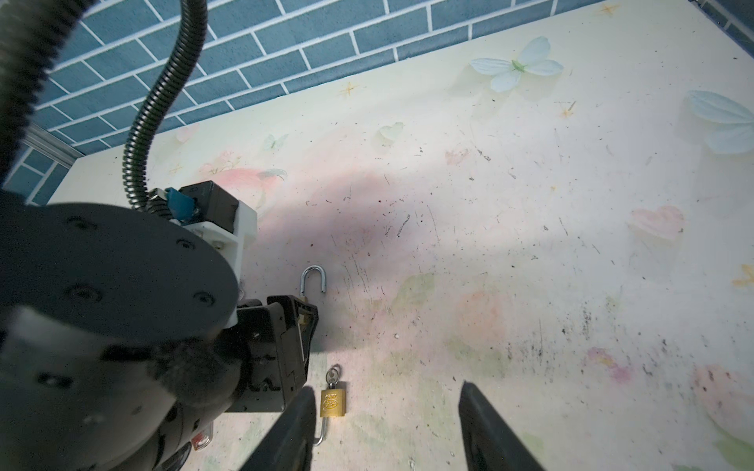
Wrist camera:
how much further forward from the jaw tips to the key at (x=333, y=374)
Roughly 0.11 m ahead of the tips.

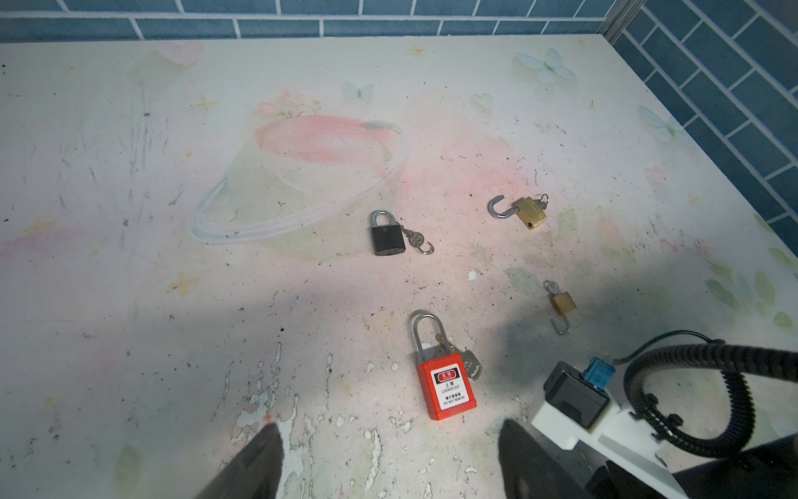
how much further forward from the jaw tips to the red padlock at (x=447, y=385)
Roughly 0.11 m ahead of the tips.

